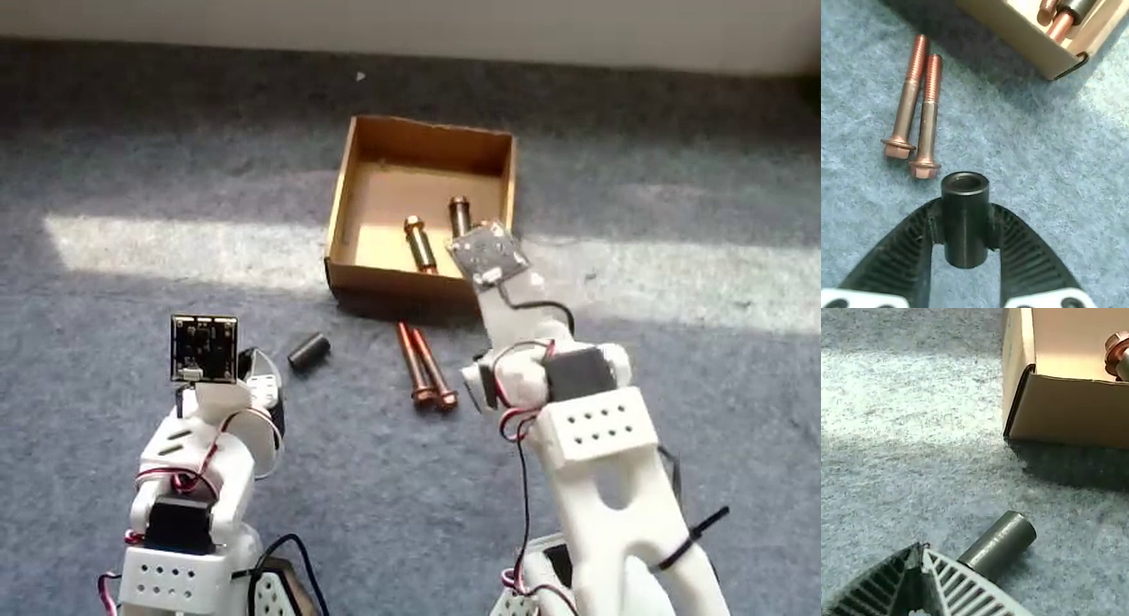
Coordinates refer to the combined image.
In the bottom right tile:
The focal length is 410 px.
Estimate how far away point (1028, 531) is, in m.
0.178
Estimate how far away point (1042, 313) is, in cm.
27.0
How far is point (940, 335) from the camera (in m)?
0.258
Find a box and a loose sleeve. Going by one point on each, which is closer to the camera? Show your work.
Box: pixel (1092, 414), depth ~ 19.7 cm
Loose sleeve: pixel (1001, 543), depth ~ 17.4 cm
Compare the depths: 17.4 < 19.7
Closer to the camera: loose sleeve
